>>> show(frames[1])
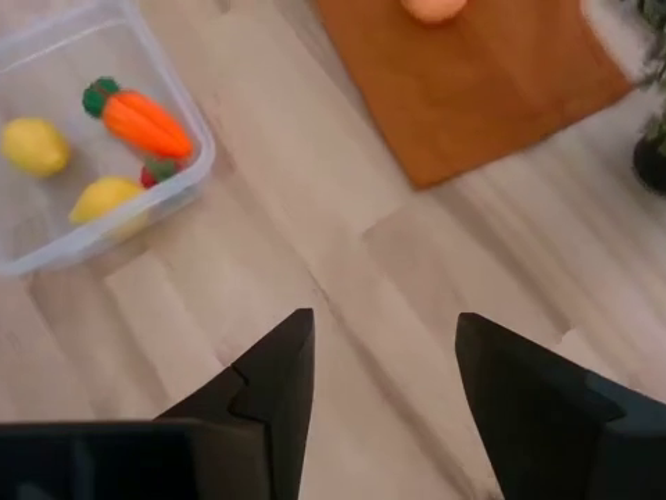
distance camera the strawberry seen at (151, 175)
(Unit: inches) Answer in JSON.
{"value_in": 13.1}
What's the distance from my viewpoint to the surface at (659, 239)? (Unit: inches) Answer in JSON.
{"value_in": 14.1}
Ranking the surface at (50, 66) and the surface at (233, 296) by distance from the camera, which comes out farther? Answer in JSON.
{"value": "surface at (50, 66)"}
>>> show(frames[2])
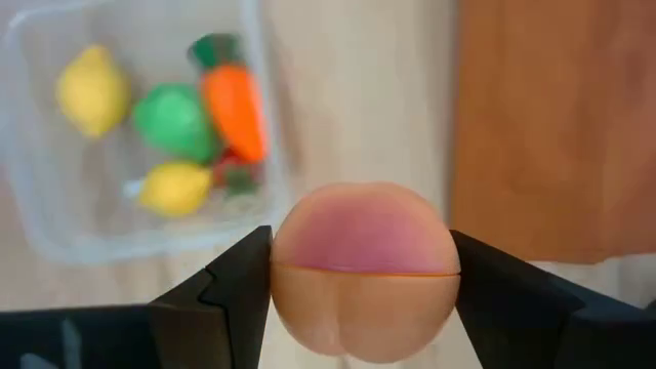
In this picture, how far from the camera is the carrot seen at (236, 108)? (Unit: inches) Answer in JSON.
{"value_in": 9.2}
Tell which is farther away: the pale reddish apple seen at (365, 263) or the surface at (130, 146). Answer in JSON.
{"value": "surface at (130, 146)"}
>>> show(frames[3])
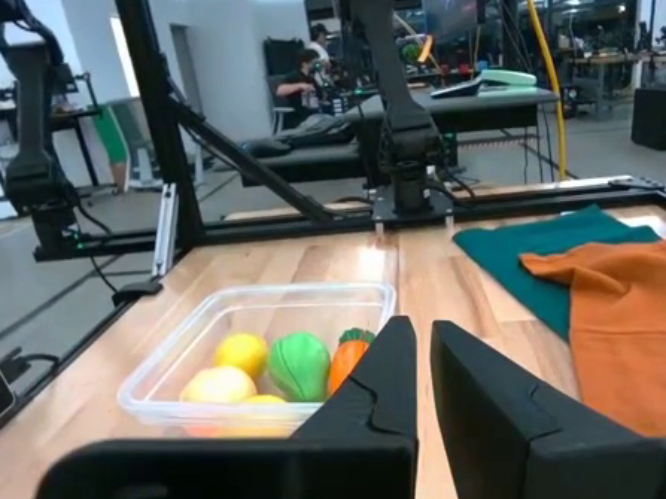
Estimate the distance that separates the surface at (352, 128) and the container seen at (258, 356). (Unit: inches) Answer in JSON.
{"value_in": 32.7}
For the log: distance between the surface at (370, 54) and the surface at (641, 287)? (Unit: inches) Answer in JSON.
{"value_in": 20.7}
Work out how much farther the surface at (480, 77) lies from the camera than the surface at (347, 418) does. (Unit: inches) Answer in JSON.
{"value_in": 39.7}
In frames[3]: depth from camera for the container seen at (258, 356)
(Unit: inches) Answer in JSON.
{"value_in": 15.6}
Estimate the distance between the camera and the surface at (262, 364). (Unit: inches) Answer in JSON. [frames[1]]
{"value_in": 3.0}
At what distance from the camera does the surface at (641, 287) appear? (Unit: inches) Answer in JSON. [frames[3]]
{"value_in": 17.7}
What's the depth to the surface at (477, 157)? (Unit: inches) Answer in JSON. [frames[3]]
{"value_in": 140.2}
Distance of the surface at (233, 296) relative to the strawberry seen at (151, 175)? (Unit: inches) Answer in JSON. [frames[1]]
{"value_in": 4.2}
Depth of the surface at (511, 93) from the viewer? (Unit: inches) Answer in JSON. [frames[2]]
{"value_in": 10.3}
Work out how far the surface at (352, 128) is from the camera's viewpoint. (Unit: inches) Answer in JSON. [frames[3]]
{"value_in": 44.6}
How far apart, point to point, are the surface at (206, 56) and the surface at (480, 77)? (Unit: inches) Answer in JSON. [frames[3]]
{"value_in": 180.3}
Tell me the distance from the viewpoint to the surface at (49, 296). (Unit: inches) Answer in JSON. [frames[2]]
{"value_in": 11.6}
